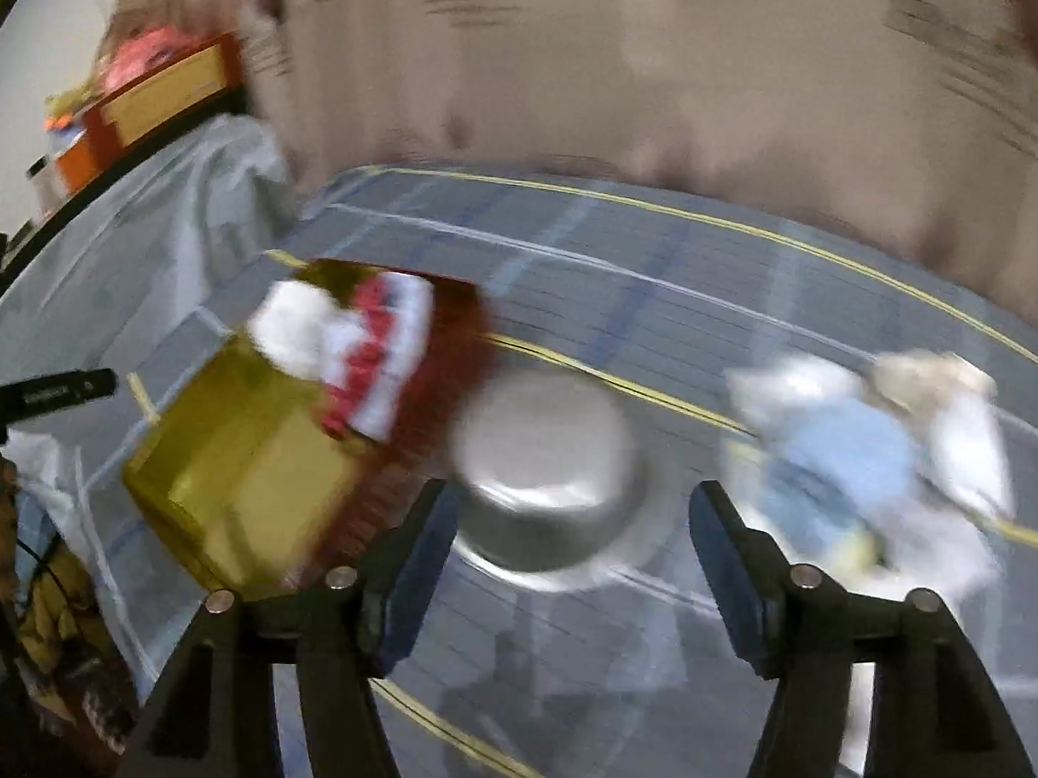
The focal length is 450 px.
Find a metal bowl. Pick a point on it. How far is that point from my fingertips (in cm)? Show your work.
Where the fingertips would meet: pixel (577, 495), depth ≈ 12.9 cm
Metal bowl: pixel (568, 500), depth ≈ 18.4 cm
Forward = object depth − fingertip depth = 18.4 − 12.9 = 5.5 cm
Right of the fingertips ≈ -0.3 cm
Down from the fingertips ≈ 1.8 cm
Distance = √(forward² + right² + down²) = √(5.5² + (-0.3)² + 1.8²) = 5.8 cm
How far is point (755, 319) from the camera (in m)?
0.313
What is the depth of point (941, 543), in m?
0.159
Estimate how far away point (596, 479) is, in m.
0.190
